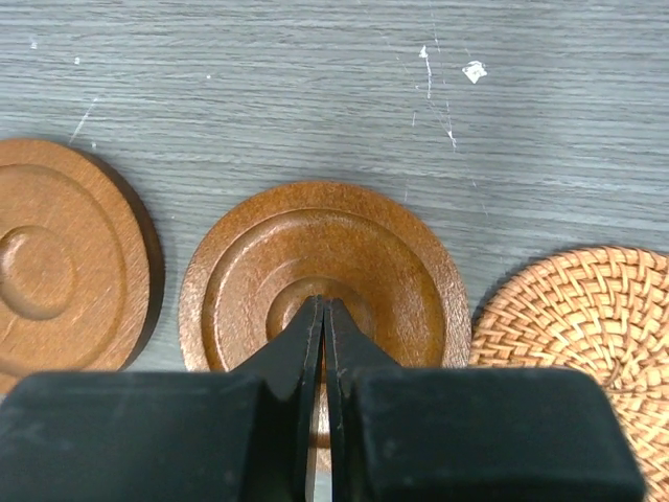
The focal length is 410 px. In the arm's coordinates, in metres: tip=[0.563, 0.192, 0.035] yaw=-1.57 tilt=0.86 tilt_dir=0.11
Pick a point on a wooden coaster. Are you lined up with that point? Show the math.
Wooden coaster: at (303, 240)
Where the gripper would land if it went straight down: (327, 300)
Gap right in the picture: about -0.007 m
Gap up in the picture: about 0.023 m
Picture right, in the arm's axes = (cos(yaw), sin(yaw)) = (cos(-1.57), sin(-1.57)) = (0.001, -1.000)
Picture up, in the arm's axes = (-sin(yaw), cos(yaw)) = (1.000, 0.001)
Move = gap right * picture right + gap up * picture up = -0.007 * (0.001, -1.000) + 0.023 * (1.000, 0.001) = (0.023, 0.007) m
New position = tip + move = (0.563, 0.192) + (0.023, 0.007) = (0.586, 0.199) m
Length of the move = sqrt(0.023^2 + 0.007^2) = 0.024 m
Lined up (within 0.02 m)? 0.024 >= 0.02, so no
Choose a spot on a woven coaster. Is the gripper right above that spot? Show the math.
Woven coaster: at (586, 311)
Where the gripper would land if it went straight down: (327, 300)
Gap right in the picture: about 0.092 m
Gap up in the picture: about -0.002 m
Picture right, in the arm's axes = (cos(yaw), sin(yaw)) = (cos(-1.57), sin(-1.57)) = (0.001, -1.000)
Picture up, in the arm's axes = (-sin(yaw), cos(yaw)) = (1.000, 0.001)
Move = gap right * picture right + gap up * picture up = 0.092 * (0.001, -1.000) + (-0.002) * (1.000, 0.001) = (-0.002, -0.092) m
New position = tip + move = (0.563, 0.192) + (-0.002, -0.092) = (0.561, 0.100) m
Length of the move = sqrt((-0.002)^2 + (-0.092)^2) = 0.092 m
Lined up (within 0.02 m)? 0.092 >= 0.02, so no
